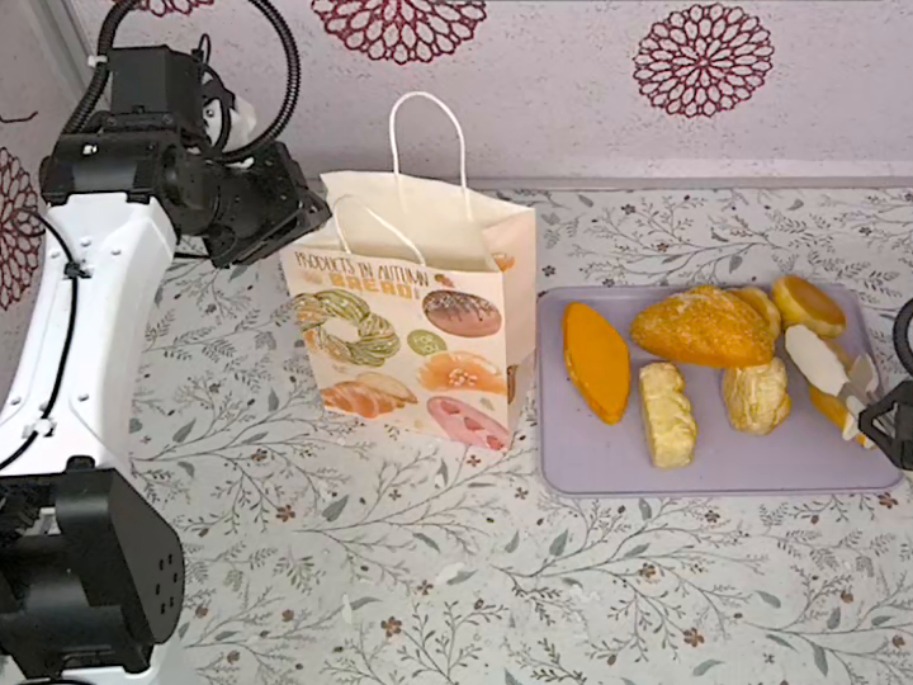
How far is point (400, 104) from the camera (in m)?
0.834
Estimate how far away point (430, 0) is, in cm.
109.2
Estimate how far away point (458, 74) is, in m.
1.159
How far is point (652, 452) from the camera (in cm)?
95.3
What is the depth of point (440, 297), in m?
0.838
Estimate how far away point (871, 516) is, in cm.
94.6
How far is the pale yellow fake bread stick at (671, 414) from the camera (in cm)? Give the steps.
Endpoints: (664, 360), (678, 468)
Real span ≈ 11.2 cm
Span in the image = √((678 − 664)² + (468 − 360)²) = 109 px
Focal length ≈ 940 px
Depth = focal length × real span ÷ span in the image = 940 × 11.2 ÷ 109 = 96.6 cm
